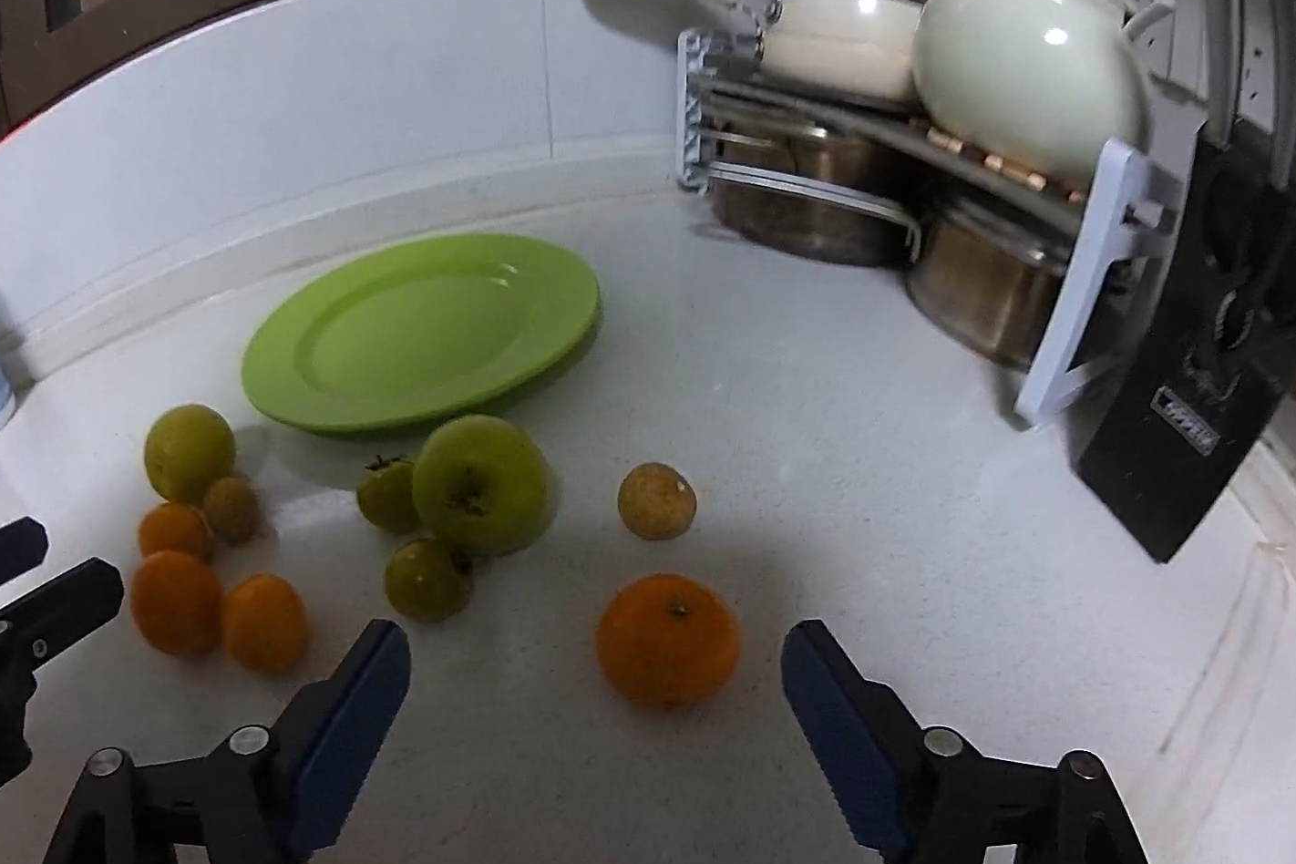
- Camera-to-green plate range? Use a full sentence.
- The estimated depth of the green plate from the camera is 32.2 centimeters.
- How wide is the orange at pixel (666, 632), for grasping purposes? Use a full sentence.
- The orange at pixel (666, 632) measures 4.1 centimeters across.
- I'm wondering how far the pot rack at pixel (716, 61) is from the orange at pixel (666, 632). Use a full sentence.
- The pot rack at pixel (716, 61) lies at a distance from the orange at pixel (666, 632) of about 49.3 centimeters.
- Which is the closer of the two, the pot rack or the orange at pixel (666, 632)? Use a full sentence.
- Between the pot rack and the orange at pixel (666, 632), the one that comes first in depth is the orange.
